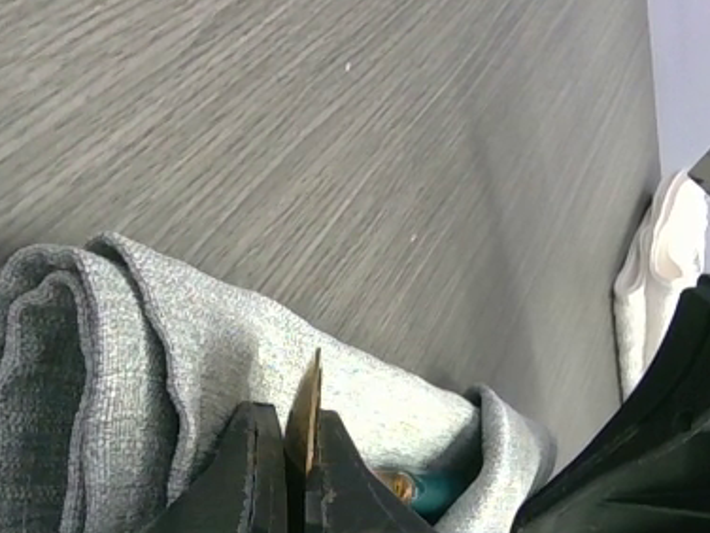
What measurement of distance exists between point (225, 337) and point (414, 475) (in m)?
0.12

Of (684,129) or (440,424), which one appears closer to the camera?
(440,424)

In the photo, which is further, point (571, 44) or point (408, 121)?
point (571, 44)

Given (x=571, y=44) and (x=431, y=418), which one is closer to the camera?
(x=431, y=418)

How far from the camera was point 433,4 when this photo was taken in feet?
0.89

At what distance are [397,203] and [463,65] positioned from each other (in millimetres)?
77

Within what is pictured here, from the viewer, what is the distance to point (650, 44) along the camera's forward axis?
628 mm

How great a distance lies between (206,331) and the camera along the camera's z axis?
13.6cm

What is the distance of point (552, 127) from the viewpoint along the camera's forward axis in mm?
391

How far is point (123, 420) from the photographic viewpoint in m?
0.11

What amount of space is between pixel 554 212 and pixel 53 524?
32.3 centimetres

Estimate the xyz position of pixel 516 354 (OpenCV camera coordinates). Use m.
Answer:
(0.075, 0.042, 0.350)

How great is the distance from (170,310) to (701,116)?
62.5 cm

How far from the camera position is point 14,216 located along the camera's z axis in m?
0.13

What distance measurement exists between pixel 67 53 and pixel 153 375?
6.3 centimetres

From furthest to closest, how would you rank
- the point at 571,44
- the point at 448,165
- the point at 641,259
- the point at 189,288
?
the point at 641,259 → the point at 571,44 → the point at 448,165 → the point at 189,288

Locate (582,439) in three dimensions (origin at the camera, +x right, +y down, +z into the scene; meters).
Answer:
(0.138, 0.106, 0.453)

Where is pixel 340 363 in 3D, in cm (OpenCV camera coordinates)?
(-0.4, 2.6, 20.0)

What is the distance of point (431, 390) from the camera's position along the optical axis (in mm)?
248

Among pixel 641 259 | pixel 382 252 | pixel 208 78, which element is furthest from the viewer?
pixel 641 259

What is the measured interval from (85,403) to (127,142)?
0.199 feet

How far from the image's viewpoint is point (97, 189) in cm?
14.3

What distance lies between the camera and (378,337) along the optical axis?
9.38 inches
